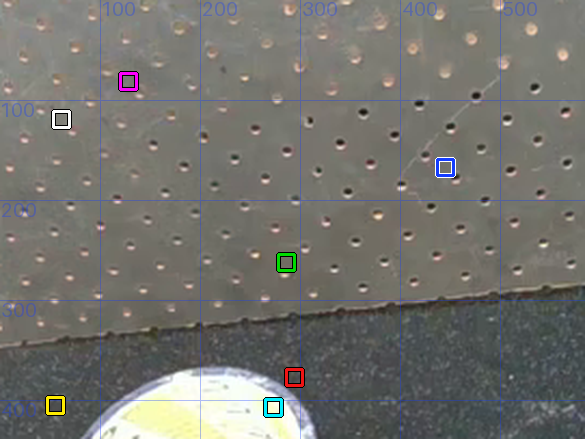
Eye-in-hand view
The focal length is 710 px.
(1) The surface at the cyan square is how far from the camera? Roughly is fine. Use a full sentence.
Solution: The surface at the cyan square lies at roughly 10 inches from the camera.
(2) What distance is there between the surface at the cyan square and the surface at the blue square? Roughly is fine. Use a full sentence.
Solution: A string stretched from the surface at the cyan square to the surface at the blue square would measure 6 inches.
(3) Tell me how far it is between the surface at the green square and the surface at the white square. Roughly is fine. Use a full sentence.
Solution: Between the surface at the green square and the surface at the white square, the distance is 5 inches.
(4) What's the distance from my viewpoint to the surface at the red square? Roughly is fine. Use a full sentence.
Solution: Seen from the camera, the surface at the red square lies at a depth of 13 inches.
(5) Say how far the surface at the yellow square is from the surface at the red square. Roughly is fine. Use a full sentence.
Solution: The distance of the surface at the yellow square from the surface at the red square is about 5 inches.
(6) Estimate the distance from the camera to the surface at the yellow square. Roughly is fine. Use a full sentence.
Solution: Seen from the camera, the surface at the yellow square lies at a depth of 14 inches.
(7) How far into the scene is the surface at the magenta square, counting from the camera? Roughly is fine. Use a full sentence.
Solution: The camera sees the surface at the magenta square at a depth of 13 inches.
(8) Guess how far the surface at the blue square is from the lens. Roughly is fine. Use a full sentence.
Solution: In this image, the depth of the surface at the blue square is roughly 13 inches.
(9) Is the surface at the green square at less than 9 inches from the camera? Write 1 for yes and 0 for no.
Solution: 0
